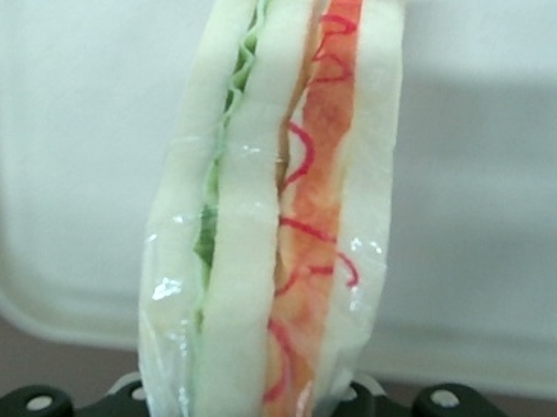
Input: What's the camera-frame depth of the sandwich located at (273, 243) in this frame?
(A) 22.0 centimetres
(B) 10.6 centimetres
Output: B
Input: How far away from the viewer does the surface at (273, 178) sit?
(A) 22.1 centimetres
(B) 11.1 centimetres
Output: B
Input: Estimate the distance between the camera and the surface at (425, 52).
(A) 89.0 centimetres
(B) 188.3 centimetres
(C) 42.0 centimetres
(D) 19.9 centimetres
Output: D
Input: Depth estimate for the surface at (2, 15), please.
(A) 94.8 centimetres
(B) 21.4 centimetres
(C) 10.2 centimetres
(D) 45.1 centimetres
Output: B
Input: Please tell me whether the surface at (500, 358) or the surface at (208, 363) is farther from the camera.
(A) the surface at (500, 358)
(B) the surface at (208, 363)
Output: A
